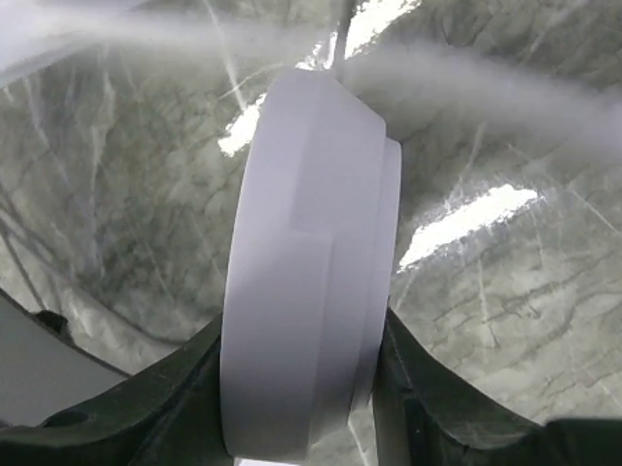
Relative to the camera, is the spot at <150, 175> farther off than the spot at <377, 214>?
yes
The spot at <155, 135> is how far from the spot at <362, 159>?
The Euclidean distance from the spot at <362, 159> to the spot at <155, 135> measures 13.7 cm.
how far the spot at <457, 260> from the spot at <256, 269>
The 3D distance between the spot at <457, 260> and the spot at <256, 269> comes to 11.6 cm.
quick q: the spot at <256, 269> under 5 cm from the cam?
no
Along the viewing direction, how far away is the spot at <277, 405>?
The distance from the camera to the spot at <277, 405> is 11.1 cm.
